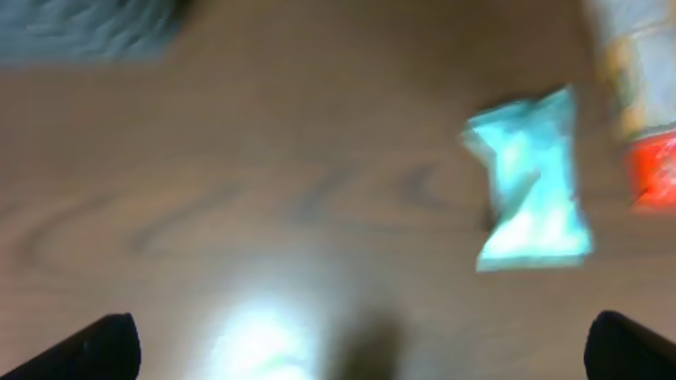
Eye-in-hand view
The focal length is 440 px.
<question>Pixel 64,106 nearer to the lens than the teal packet seen at 529,182? True or false?</question>
<answer>false</answer>
<question>How much is the distance from the teal packet seen at 529,182 to pixel 182,376?</question>
<answer>325 millimetres</answer>
<question>What distance separates pixel 502,313 from the camera?</question>
<answer>350 millimetres</answer>
<question>How far away from the viewer does pixel 130,379 sit?</question>
<answer>90 millimetres</answer>
<question>Estimate how far pixel 130,379 lies from pixel 399,238 in the physical scene.</question>
<answer>285 millimetres</answer>
<question>How much distance separates the camera from pixel 588,83?</question>
<answer>346 millimetres</answer>
